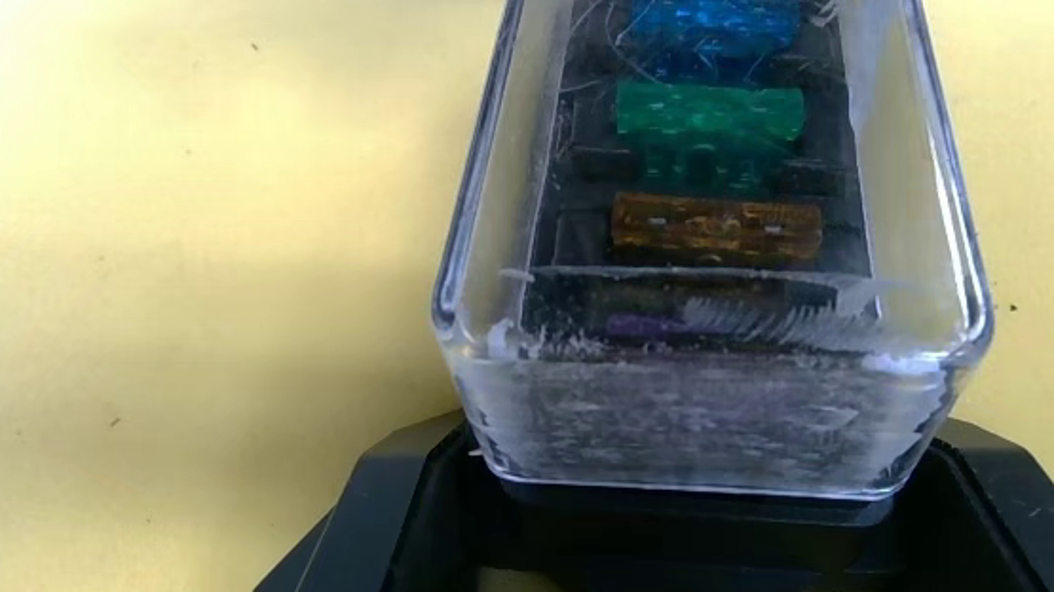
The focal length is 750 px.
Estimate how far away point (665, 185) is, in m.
0.074
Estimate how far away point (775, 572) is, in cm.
7.6
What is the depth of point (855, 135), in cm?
7.8
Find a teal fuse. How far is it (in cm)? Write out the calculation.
Pixel: (701, 135)
Edges: (619, 133), (794, 141)
Size in pixels = √((794 − 619)² + (141 − 133)²) = 175 px
Actual size ≈ 1.8 cm
Distance from the camera = focal length × actual size / size in pixels = 750 × 1.8 / 175 = 7.7 cm
